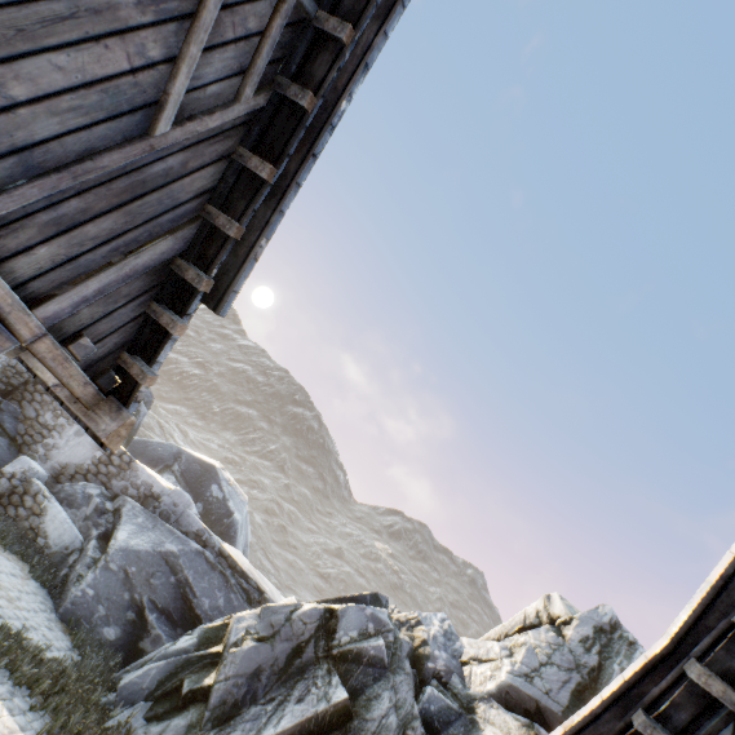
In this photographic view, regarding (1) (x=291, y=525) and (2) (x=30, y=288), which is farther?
(1) (x=291, y=525)

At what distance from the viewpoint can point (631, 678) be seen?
7.92 feet

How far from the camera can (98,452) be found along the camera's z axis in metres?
12.3

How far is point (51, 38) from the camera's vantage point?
166 cm

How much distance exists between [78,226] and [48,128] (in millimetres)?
476

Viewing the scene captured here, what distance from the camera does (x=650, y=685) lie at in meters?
2.38

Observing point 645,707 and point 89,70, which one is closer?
point 89,70

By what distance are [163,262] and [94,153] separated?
79 centimetres

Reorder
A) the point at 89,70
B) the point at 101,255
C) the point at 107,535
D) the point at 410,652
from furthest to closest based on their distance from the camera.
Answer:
the point at 107,535 → the point at 410,652 → the point at 101,255 → the point at 89,70

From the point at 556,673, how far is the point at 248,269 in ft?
27.6

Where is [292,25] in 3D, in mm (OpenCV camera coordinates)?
(-444, -2026, 2461)

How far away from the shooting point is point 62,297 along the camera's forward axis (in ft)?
7.49

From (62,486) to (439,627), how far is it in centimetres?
1047

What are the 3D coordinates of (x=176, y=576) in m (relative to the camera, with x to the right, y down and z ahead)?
(-4.64, 5.08, 10.04)

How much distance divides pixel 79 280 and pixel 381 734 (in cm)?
738

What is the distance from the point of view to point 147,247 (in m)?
2.53

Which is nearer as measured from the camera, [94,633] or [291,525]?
[94,633]

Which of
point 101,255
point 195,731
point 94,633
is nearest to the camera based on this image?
point 101,255

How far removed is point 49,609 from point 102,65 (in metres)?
10.6

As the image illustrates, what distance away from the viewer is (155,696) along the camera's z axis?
6995mm

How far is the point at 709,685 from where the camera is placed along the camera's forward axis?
7.26 ft

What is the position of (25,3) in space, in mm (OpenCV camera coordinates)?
(-1269, -1350, 1549)

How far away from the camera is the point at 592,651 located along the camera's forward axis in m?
7.53
